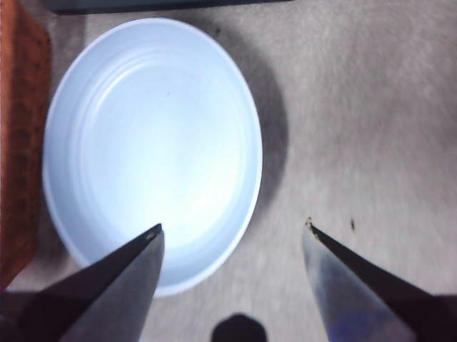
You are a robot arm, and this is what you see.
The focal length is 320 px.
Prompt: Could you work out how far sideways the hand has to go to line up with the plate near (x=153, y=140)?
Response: left: 6.6 centimeters

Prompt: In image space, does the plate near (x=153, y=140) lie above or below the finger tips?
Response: above

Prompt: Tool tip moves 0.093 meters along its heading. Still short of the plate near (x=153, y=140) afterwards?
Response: yes

